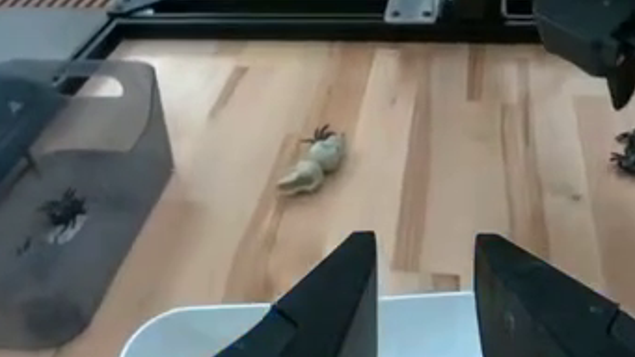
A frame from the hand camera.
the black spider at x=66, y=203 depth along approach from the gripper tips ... 304 mm
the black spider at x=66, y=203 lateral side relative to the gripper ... Left
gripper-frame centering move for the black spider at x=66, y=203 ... 236 mm left, 129 mm down
